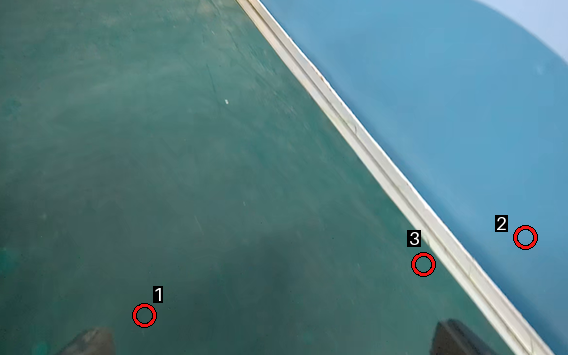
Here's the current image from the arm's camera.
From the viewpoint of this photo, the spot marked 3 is 23 cm away.
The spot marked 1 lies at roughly 18 cm from the camera.
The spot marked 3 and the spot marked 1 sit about 18 cm from each other.
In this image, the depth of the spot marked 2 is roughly 24 cm.
